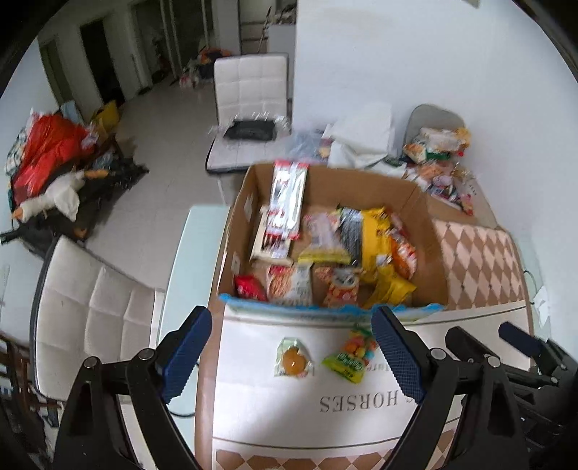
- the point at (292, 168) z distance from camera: 38.8 cm.
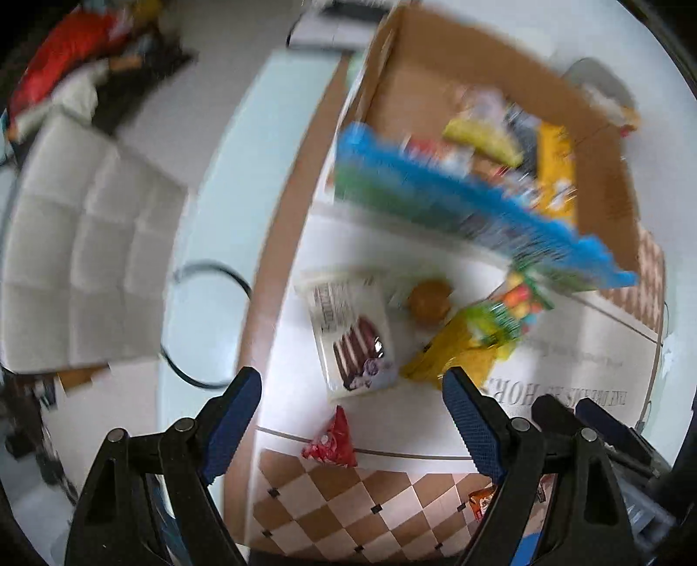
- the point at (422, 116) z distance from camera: 24.9 cm.
